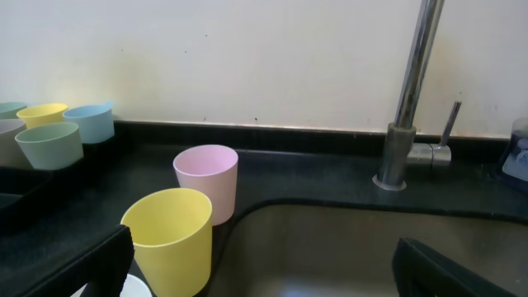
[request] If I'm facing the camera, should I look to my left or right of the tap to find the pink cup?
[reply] right
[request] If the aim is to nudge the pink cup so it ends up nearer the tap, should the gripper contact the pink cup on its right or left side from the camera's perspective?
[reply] left
